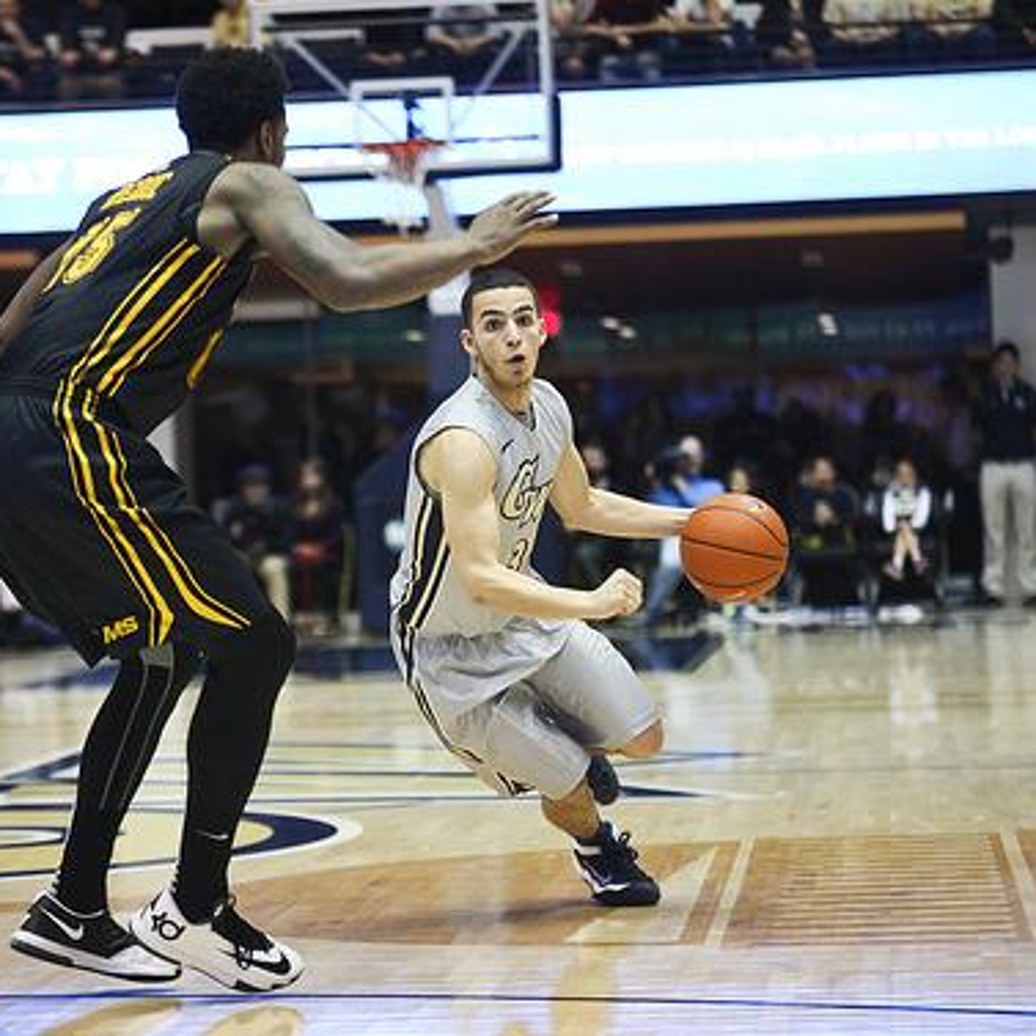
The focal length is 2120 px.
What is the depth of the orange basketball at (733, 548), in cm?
513.7
